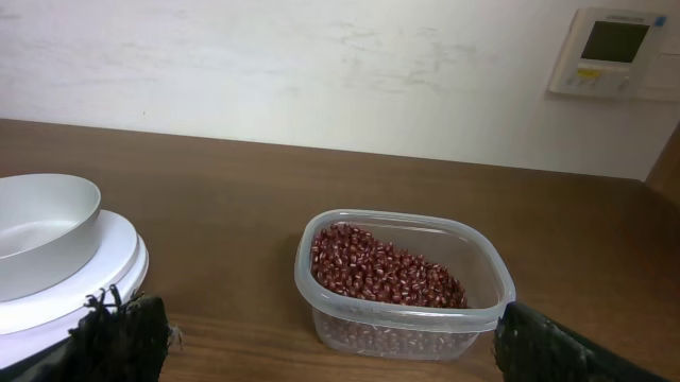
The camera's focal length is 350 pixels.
The distance from the fingertips to the container at pixel (369, 328) is 16.3 cm.
